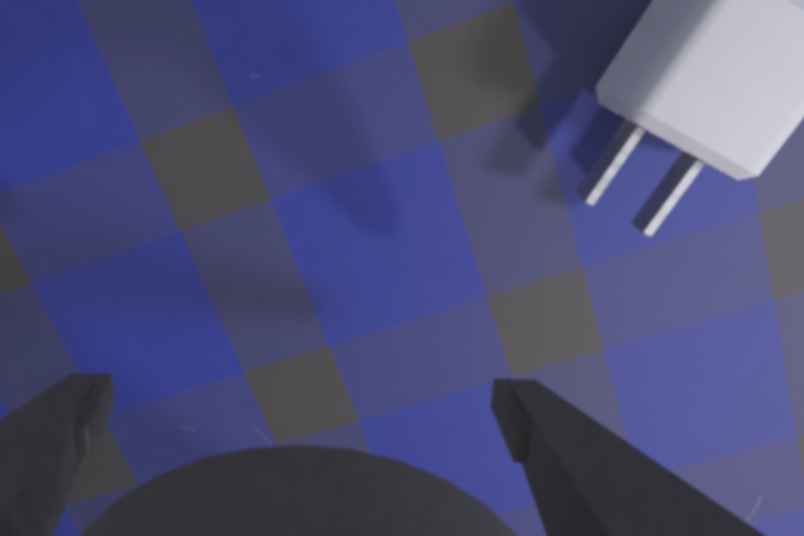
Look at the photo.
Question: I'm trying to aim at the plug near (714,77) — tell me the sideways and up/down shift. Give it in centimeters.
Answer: 6.6 cm to the right and 5.5 cm up.

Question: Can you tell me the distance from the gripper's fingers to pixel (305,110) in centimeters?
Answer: 5.4 cm.

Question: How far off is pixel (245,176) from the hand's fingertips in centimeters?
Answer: 4.5 cm.

